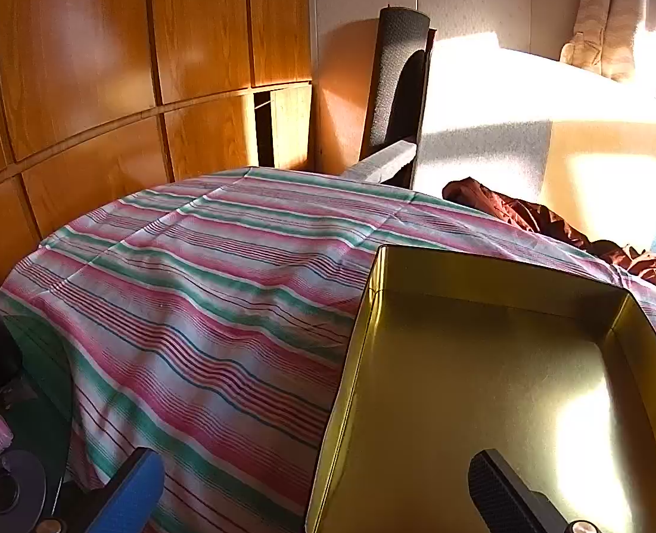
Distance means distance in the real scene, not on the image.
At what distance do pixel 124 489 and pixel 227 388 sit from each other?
0.191 meters

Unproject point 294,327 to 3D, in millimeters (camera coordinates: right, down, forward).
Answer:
(-30, 54, 322)

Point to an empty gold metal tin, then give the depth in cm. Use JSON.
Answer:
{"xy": [485, 403], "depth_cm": 24.5}

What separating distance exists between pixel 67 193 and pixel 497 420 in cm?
81.0

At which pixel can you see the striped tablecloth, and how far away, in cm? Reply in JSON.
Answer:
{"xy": [211, 296], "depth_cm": 36.7}

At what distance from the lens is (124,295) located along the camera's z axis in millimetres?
375

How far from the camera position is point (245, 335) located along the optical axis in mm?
310

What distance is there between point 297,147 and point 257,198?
0.820 metres

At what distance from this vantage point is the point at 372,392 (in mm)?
258

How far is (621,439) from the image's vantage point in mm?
201

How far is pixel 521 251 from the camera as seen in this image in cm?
45.0

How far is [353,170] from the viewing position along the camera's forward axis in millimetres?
783

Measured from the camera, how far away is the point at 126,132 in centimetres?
71.3

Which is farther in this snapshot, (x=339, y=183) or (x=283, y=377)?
(x=339, y=183)

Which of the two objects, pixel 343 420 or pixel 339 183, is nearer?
pixel 343 420

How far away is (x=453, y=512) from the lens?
0.569 ft

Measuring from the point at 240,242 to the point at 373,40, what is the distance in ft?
3.722

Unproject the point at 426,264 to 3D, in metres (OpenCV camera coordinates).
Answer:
(0.094, -0.004, 0.345)

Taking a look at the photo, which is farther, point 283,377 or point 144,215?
point 144,215
